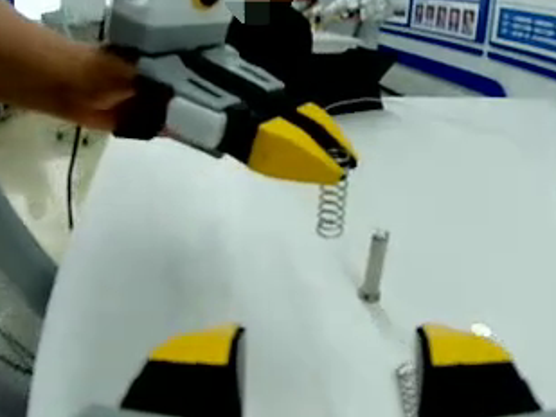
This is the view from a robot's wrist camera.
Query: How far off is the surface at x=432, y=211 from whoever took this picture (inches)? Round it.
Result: 15in.
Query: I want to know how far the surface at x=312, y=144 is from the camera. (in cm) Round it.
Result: 19cm.
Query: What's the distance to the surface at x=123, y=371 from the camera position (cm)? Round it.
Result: 21cm.
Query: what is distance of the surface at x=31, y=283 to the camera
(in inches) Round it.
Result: 10in.
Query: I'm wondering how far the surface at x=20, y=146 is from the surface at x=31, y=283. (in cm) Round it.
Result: 294cm.
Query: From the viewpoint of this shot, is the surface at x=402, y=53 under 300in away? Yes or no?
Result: Yes.
